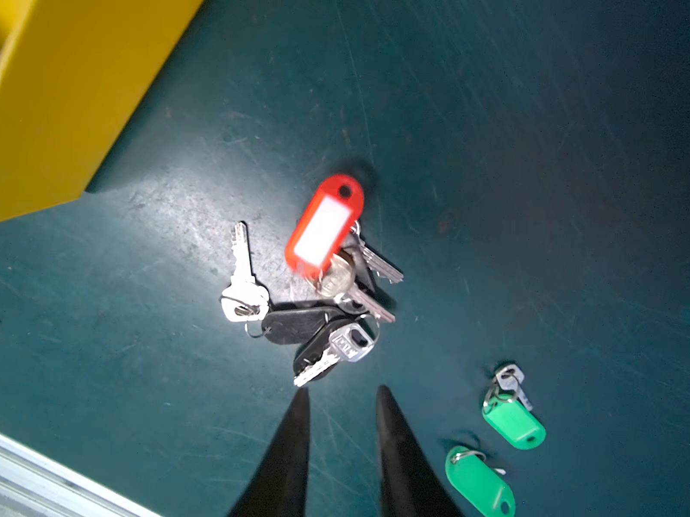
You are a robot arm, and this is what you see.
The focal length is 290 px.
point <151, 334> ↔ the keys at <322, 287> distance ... 109 millimetres
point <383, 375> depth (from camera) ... 178 millimetres
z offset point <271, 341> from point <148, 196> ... 26 millimetres
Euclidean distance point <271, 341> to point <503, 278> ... 132 millimetres
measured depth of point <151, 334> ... 168 millimetres
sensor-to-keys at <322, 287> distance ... 149 millimetres
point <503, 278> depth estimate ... 158 millimetres
